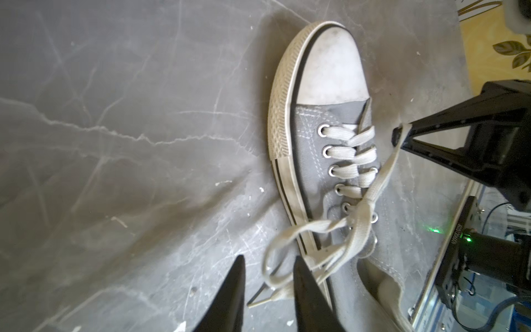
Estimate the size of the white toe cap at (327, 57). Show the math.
Actual span ~ 4.7 cm
Opposite edges: (324, 31), (333, 104)
Span in pixels = sqrt((333 - 324)**2 + (104 - 31)**2) = 74 px
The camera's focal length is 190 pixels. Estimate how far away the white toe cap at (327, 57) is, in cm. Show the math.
Depth = focal length * actual span / span in pixels = 190 * 4.7 / 74 = 12.1 cm
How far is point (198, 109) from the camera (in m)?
0.122
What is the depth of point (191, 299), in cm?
12.1
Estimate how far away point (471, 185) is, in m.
0.383
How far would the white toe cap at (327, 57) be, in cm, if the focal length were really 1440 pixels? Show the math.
Depth = focal length * actual span / span in pixels = 1440 * 4.7 / 74 = 91.5 cm
